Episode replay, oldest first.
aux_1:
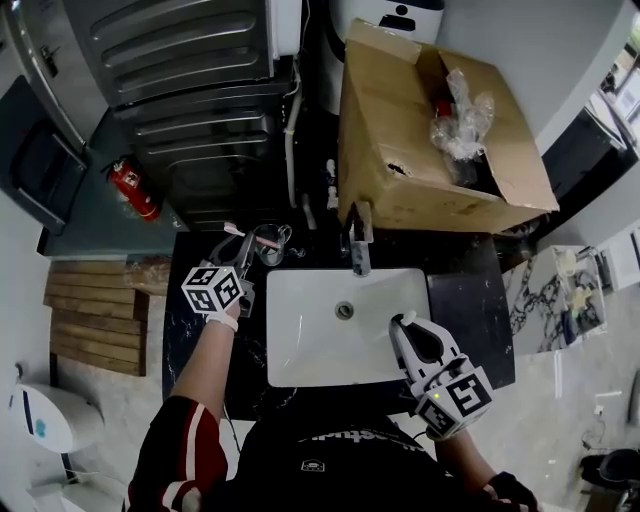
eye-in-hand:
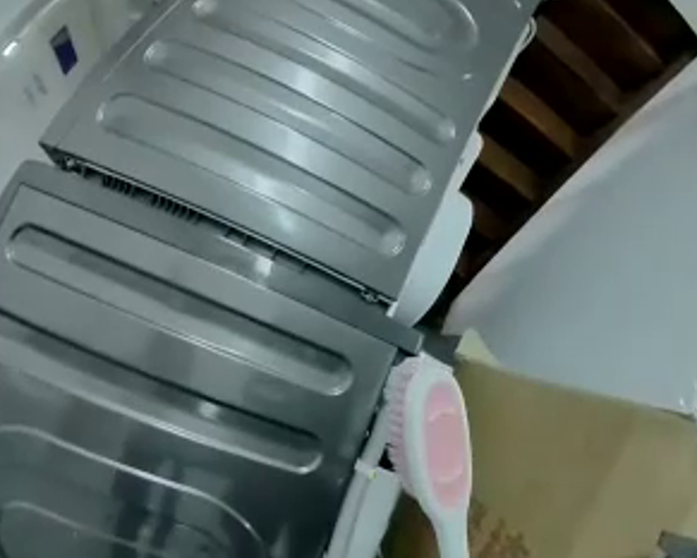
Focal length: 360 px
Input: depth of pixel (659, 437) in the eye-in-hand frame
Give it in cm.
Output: 23.6
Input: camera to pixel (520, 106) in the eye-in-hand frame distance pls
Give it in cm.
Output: 143.5
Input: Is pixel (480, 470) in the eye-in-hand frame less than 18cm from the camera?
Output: No
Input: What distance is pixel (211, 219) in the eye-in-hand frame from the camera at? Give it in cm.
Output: 41.4
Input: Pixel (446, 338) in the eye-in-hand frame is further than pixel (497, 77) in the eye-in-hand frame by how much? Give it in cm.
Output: 62.5
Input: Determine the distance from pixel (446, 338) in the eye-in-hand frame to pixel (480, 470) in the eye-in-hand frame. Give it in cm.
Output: 79.8
